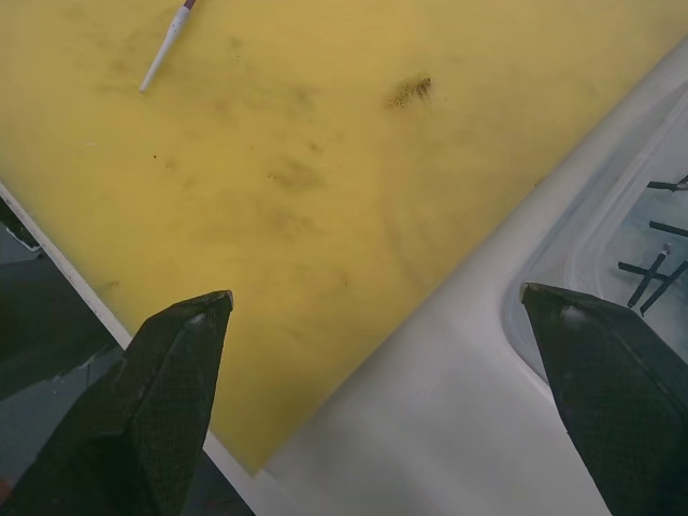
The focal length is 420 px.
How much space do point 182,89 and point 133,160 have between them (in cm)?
3.8

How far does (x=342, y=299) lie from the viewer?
0.164 metres

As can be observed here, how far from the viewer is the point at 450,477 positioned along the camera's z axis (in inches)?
6.26

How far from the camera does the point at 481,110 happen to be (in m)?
0.205

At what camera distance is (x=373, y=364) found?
161 mm

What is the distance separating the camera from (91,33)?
0.577ft

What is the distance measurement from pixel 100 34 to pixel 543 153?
20.8 centimetres

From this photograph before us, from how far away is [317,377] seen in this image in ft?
0.506

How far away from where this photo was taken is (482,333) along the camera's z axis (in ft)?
0.576

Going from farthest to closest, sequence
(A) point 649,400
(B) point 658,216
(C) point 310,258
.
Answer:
(B) point 658,216, (C) point 310,258, (A) point 649,400

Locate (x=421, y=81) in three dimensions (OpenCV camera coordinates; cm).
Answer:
(3.7, -8.3, 20.2)

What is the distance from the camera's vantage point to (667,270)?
7.69 inches

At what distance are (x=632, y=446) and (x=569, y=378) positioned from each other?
1.8 centimetres

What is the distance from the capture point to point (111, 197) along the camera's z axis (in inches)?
6.20

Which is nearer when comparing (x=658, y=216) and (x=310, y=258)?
(x=310, y=258)

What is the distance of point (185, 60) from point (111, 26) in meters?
0.034

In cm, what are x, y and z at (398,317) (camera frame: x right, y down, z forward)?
(2.1, 2.5, 16.8)

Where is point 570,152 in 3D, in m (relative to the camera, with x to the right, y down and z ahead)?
(0.113, -0.051, 0.211)

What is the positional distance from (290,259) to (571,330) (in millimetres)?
105

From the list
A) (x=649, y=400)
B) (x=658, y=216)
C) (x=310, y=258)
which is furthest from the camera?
(x=658, y=216)

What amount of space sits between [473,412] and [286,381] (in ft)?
0.249

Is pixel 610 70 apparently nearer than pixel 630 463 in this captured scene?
No

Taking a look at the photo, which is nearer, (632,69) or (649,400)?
(649,400)
